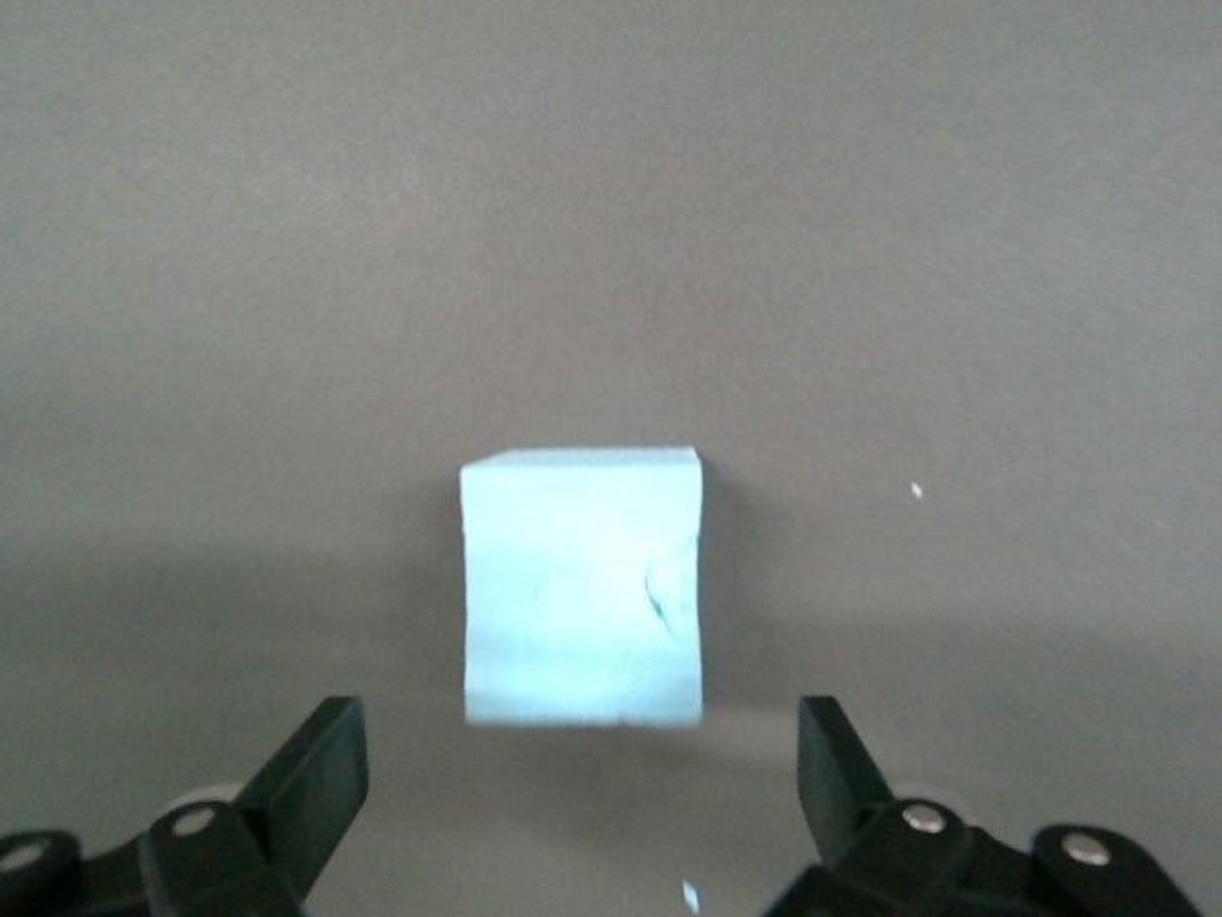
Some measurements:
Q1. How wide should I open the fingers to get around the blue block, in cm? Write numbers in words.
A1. Six centimetres.

